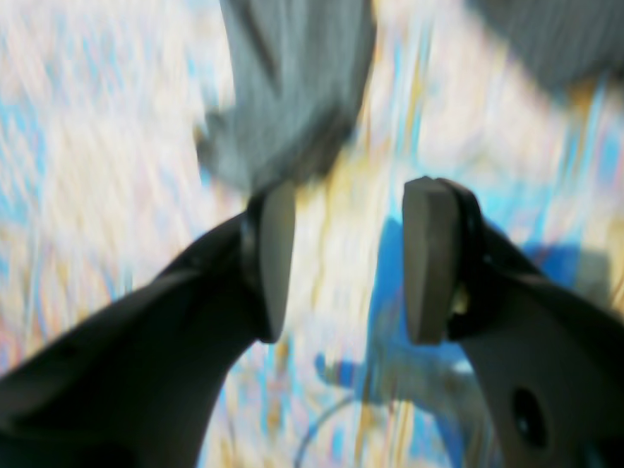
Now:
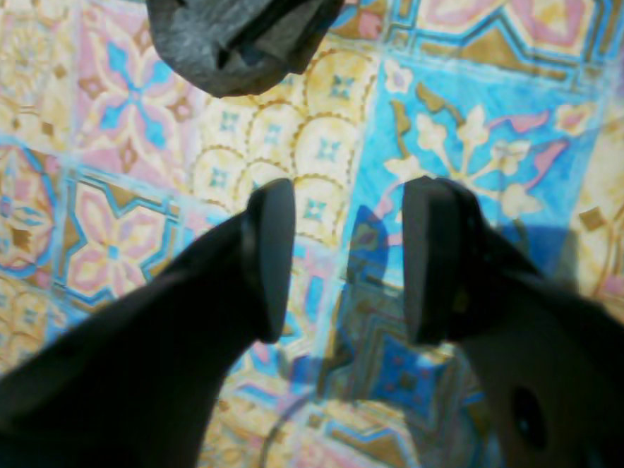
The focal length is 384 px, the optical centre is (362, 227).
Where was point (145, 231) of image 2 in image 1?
hidden
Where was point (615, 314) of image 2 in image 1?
out of view
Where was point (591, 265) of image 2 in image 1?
hidden
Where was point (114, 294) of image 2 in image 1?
hidden
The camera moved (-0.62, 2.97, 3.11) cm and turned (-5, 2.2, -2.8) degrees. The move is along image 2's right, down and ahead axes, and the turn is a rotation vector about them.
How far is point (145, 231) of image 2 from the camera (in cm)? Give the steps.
Match in image 1: hidden, so can't triangulate
Estimated depth ≈ 22.9 cm
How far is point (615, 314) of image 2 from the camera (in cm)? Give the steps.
Match in image 1: out of view, so can't triangulate
Estimated depth ≈ 16.6 cm
